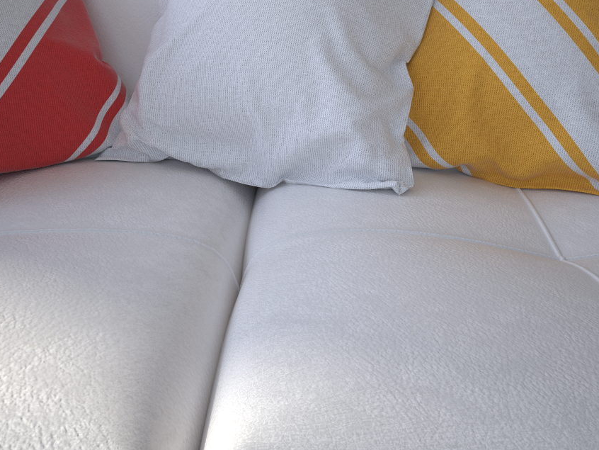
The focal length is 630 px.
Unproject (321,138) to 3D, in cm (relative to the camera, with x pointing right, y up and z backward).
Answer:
(3, 13, -91)

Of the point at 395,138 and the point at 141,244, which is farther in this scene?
the point at 395,138

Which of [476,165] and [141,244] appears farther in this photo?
[476,165]

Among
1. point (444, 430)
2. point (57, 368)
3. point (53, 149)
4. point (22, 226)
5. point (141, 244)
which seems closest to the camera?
point (444, 430)

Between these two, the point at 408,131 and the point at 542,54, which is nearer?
the point at 542,54

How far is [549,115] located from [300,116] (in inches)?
14.3

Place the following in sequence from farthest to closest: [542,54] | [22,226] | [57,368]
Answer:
[542,54], [22,226], [57,368]

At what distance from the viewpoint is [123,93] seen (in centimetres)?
108

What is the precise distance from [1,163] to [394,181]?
58 centimetres

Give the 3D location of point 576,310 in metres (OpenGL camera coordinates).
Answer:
(0.27, -0.08, -0.62)

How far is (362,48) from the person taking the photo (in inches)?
36.4

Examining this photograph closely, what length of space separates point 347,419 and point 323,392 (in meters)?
0.03

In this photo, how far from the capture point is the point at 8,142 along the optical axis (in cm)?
94

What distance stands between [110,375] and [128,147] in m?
0.59

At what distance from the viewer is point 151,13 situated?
1178 mm

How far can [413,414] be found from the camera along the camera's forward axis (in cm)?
48

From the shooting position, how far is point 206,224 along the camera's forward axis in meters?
0.86

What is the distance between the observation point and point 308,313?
604mm

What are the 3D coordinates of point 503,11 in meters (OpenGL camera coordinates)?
(0.30, 0.32, -0.93)

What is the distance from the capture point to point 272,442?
462 mm

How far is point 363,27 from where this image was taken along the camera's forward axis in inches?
36.6

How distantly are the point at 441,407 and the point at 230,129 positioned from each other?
2.00 feet

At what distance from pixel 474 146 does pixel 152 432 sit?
657mm
